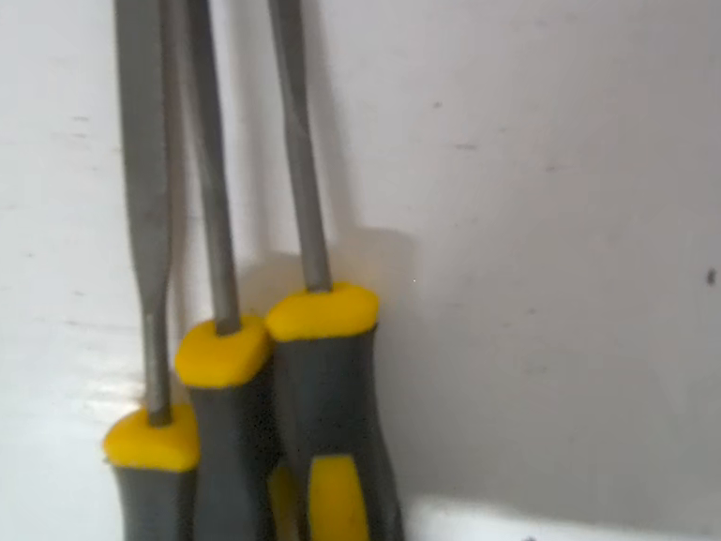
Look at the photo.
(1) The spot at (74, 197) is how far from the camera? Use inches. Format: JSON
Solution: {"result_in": 4.1}
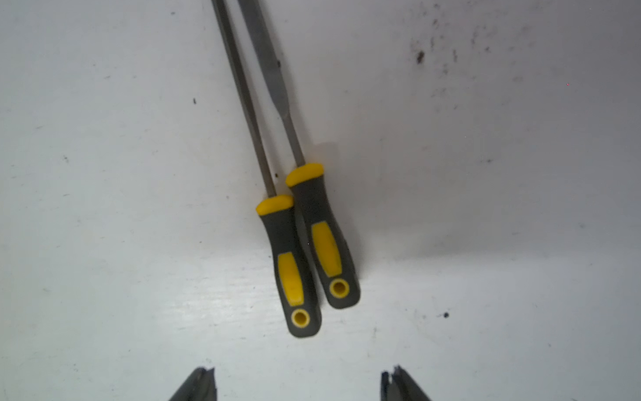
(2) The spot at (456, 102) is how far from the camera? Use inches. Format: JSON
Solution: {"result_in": 4.8}
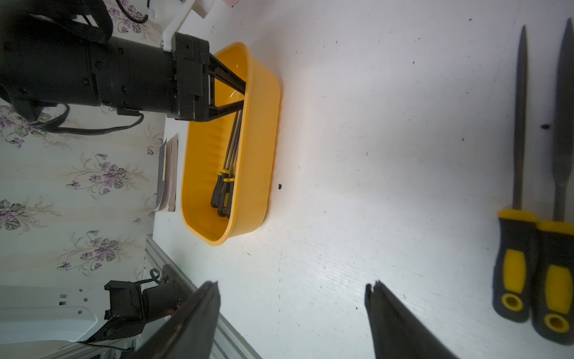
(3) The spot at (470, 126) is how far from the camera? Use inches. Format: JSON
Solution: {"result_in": 5.7}
